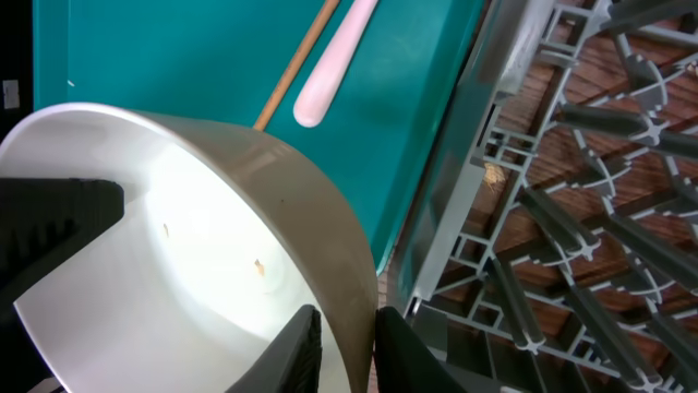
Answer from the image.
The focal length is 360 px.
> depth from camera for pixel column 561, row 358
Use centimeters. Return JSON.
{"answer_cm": 24.9}
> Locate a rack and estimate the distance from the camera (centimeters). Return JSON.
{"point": [567, 219], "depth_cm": 16.6}
